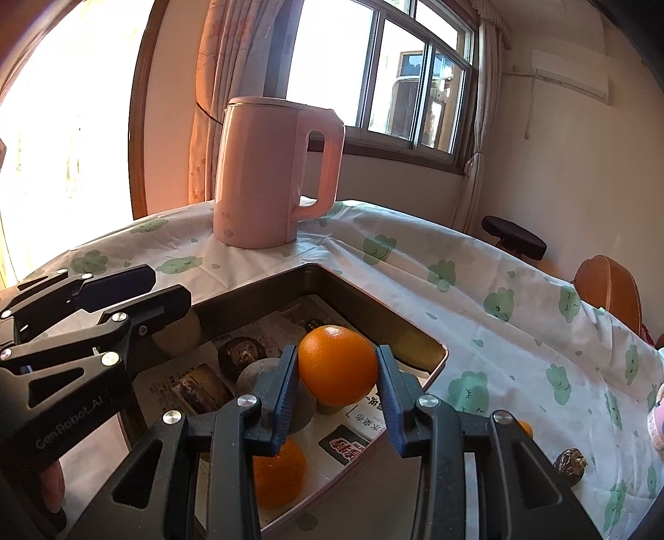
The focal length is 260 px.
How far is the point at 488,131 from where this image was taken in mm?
1576

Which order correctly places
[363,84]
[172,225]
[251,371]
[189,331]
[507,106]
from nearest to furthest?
1. [251,371]
2. [189,331]
3. [172,225]
4. [363,84]
5. [507,106]

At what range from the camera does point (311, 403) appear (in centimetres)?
13.4

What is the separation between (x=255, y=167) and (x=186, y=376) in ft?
0.892

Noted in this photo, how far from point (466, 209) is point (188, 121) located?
212.6 centimetres

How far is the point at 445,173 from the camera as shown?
1759mm

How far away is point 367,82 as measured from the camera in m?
1.067

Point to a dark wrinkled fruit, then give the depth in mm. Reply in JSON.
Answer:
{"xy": [242, 353], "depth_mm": 165}

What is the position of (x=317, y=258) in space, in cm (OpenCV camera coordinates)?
(-2.3, -3.6, 33.9)

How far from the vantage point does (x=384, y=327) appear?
20.5 centimetres

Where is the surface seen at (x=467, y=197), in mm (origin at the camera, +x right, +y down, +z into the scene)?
(1155, -776, 1918)

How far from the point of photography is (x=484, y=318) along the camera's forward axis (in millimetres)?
271

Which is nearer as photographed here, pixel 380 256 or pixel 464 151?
pixel 380 256

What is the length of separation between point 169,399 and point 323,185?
306 mm

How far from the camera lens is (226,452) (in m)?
0.053

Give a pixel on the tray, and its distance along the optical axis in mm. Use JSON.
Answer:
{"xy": [257, 288], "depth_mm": 204}

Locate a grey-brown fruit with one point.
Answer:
(253, 373)

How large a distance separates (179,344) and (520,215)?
253.2 cm

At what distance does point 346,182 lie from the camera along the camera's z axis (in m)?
1.304

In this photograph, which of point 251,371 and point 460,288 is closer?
point 251,371
